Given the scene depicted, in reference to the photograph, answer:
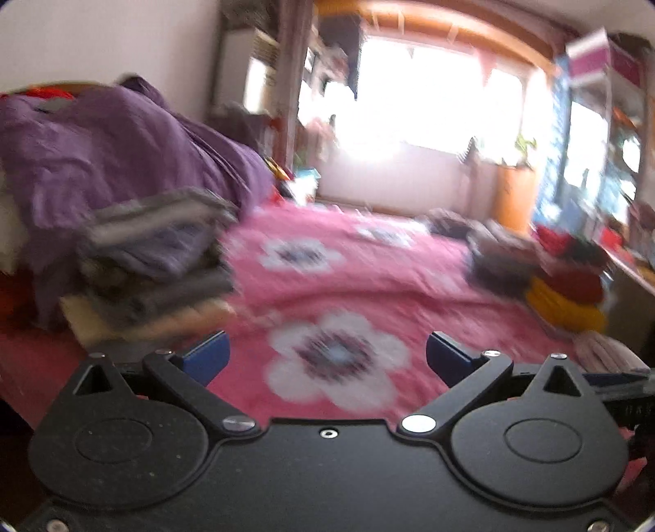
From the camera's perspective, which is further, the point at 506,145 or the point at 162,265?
the point at 506,145

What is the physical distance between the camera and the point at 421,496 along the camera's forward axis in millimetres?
40

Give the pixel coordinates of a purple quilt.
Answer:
(123, 151)

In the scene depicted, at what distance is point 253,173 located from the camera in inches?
37.01

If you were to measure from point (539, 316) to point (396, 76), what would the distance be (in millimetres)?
3412

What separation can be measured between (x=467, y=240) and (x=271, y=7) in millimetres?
2364

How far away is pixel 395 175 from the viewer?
343.2 cm

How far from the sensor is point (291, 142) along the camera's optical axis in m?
2.305

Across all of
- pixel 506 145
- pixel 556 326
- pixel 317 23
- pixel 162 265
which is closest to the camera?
pixel 162 265

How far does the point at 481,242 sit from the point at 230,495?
32.35 inches

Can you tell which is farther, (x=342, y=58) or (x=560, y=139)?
(x=342, y=58)

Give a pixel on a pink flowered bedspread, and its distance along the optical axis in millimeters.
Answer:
(359, 278), 698 millimeters

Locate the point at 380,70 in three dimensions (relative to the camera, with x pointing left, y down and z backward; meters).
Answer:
(-0.599, -2.292, -3.053)

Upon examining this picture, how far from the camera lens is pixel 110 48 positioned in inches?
36.45

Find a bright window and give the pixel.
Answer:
(421, 102)

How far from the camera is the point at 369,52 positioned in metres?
2.996

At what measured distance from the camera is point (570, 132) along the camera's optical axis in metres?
1.516

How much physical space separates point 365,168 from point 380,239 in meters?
2.662

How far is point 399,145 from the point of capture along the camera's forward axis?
3.311 m

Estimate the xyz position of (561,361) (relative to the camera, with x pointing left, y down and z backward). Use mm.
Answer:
(-76, 32, -74)
